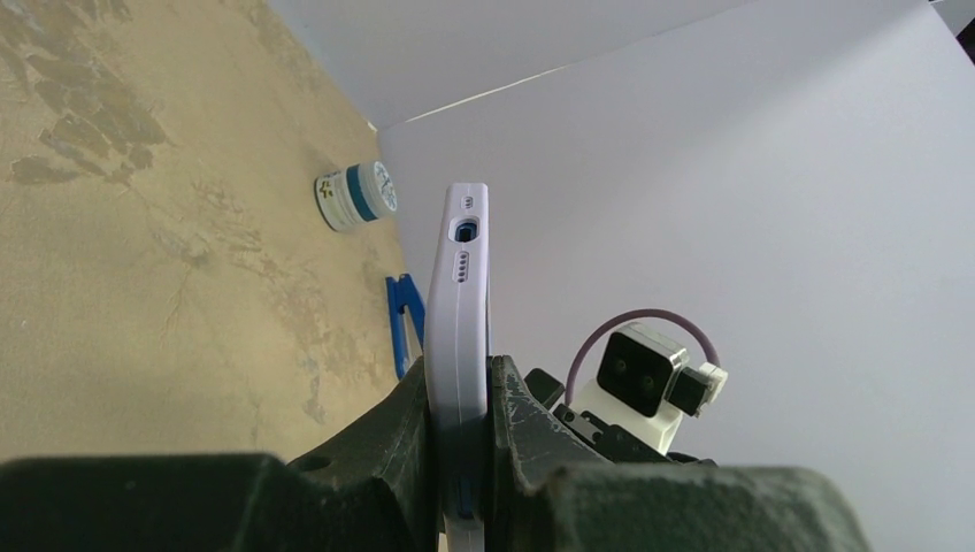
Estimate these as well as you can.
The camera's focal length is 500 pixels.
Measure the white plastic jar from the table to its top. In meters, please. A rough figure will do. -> 0.07 meters
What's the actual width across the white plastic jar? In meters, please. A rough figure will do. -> 0.06 meters
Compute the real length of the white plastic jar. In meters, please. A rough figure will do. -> 0.08 meters
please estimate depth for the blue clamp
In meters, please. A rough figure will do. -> 0.67 meters
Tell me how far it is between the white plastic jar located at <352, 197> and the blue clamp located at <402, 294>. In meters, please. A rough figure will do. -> 0.18 meters
